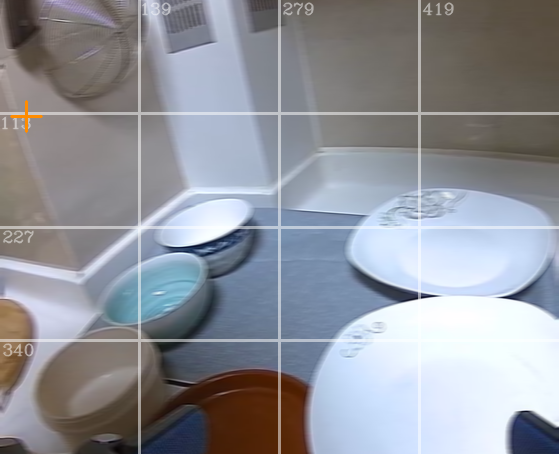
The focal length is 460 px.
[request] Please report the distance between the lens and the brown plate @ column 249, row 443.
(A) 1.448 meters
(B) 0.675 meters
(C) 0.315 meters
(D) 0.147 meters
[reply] C
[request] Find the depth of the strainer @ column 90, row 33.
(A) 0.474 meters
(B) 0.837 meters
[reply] A
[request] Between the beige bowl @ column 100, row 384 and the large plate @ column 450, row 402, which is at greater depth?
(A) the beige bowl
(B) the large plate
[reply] A
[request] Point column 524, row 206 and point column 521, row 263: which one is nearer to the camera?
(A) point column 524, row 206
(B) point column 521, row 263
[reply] B
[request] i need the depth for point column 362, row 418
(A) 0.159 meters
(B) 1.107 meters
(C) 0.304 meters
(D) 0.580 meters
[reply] C
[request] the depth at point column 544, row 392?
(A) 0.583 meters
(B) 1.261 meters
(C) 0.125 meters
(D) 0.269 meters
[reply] D
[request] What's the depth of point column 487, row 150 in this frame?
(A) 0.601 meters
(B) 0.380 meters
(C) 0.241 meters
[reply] A
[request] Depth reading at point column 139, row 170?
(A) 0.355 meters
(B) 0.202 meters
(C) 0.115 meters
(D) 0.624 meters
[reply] D
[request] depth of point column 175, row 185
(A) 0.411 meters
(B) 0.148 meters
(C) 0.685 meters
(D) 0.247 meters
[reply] C
